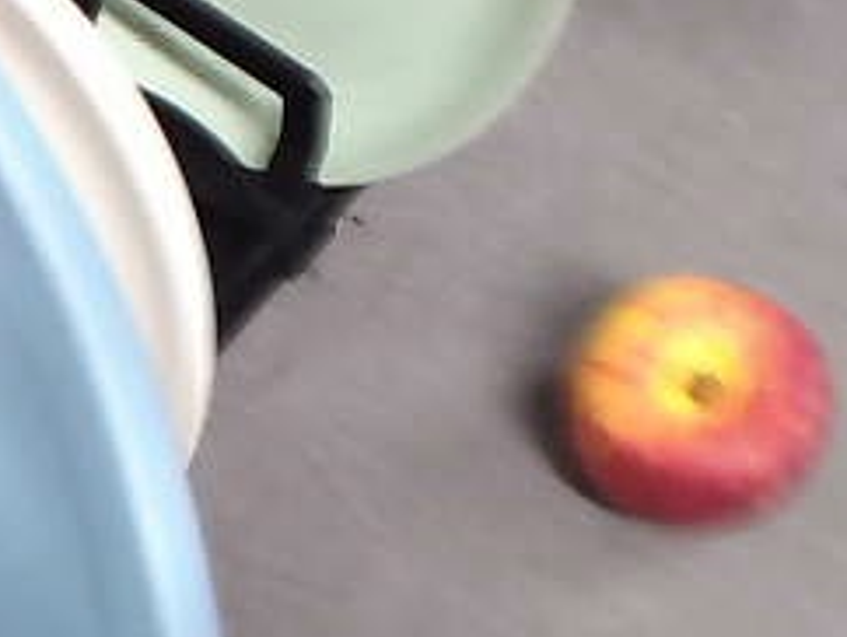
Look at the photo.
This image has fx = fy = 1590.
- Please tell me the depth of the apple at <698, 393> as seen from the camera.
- Approx. 0.443 metres
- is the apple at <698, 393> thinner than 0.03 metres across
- No
